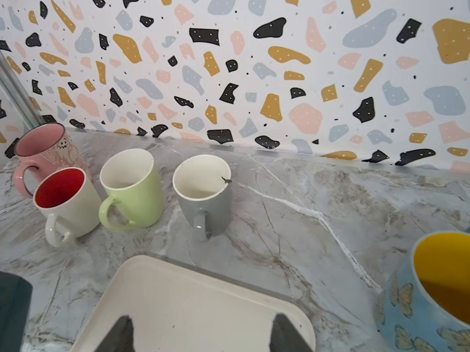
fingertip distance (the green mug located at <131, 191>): 30 cm
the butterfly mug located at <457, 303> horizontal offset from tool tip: right by 26 cm
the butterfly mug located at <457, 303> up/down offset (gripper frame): down by 15 cm
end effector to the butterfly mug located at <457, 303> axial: 13 cm
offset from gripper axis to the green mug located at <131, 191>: left by 10 cm, down by 10 cm
